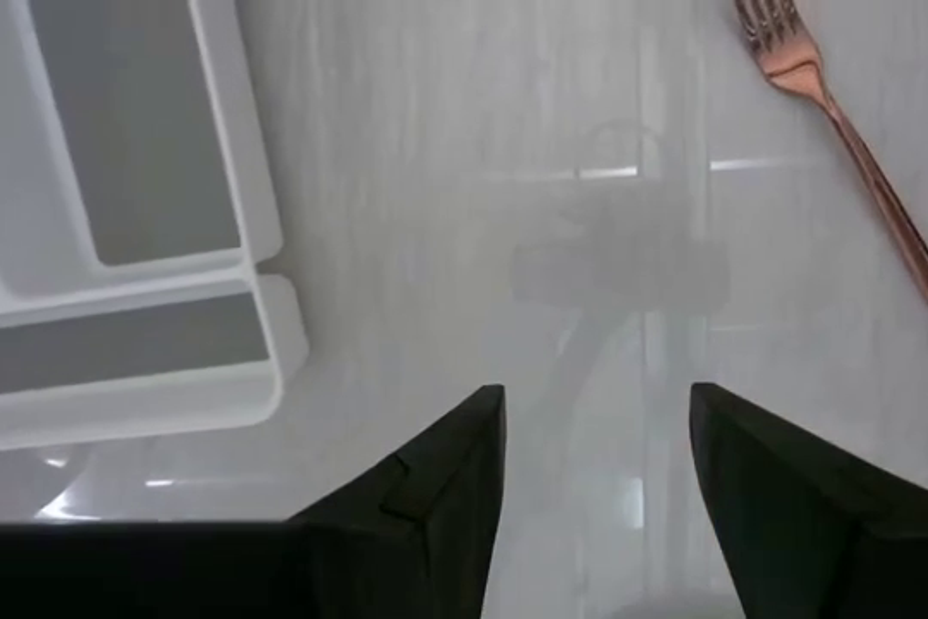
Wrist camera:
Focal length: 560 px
The fork at pixel [858, 152] within 16 inches of the fingers' ends? True or false?
=> True
To get the tool pointing straight at the tray at pixel [133, 224], which way do I go and by how much? Roughly is fine.
=> The offset is 8 inches to the left and 0 inches up.
Compute the depth of the tray at pixel [133, 224] in camera coordinates. Roughly is fine.
=> Roughly 11 inches.
